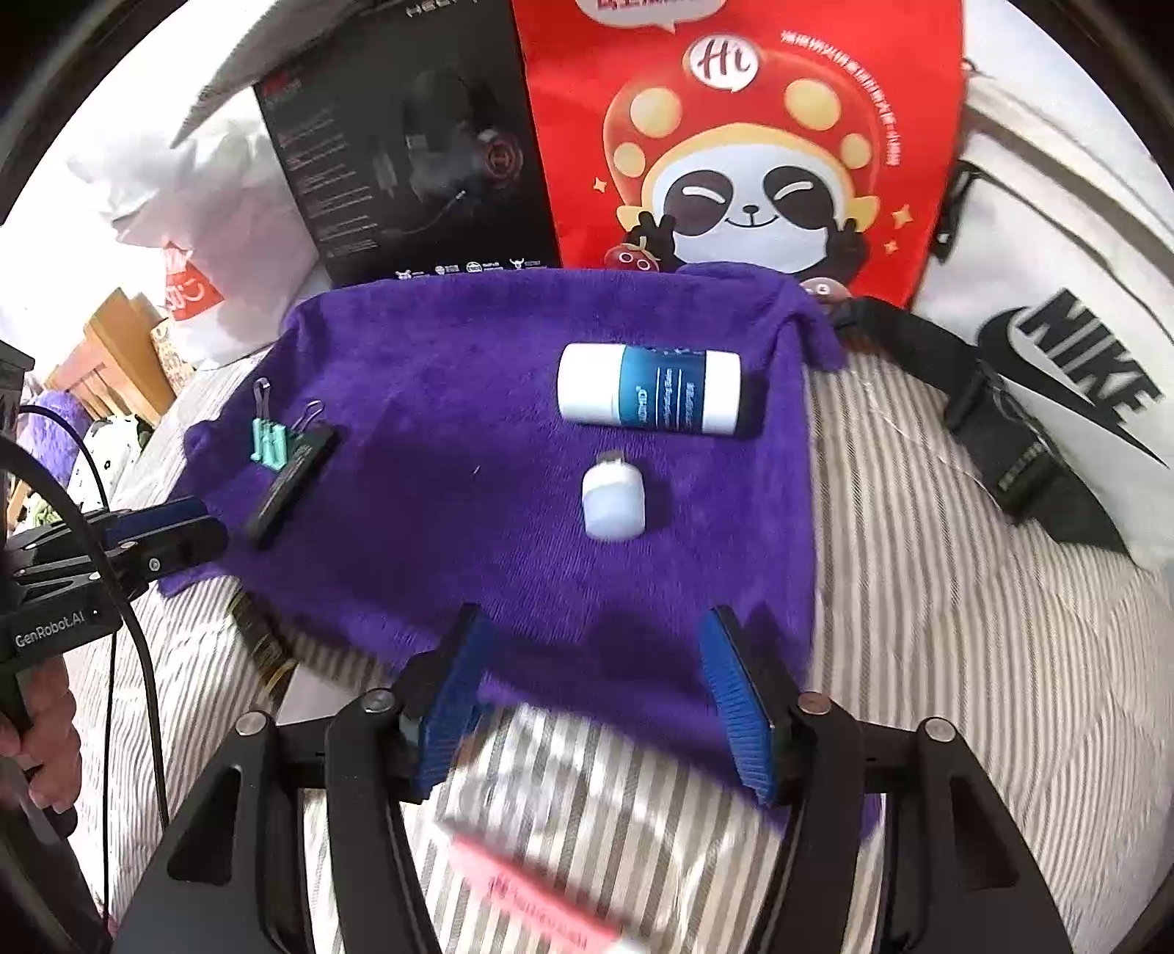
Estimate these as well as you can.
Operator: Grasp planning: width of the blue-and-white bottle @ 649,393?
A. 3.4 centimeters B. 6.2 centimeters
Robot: A. 3.4 centimeters
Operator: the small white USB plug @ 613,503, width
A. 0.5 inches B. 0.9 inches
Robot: B. 0.9 inches
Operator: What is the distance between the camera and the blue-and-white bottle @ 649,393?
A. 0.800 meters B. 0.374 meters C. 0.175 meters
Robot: C. 0.175 meters
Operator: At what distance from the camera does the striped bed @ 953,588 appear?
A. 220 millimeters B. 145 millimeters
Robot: B. 145 millimeters
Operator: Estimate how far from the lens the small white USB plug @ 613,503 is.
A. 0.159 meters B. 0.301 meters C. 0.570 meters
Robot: A. 0.159 meters
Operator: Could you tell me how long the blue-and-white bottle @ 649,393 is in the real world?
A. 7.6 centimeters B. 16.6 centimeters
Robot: A. 7.6 centimeters
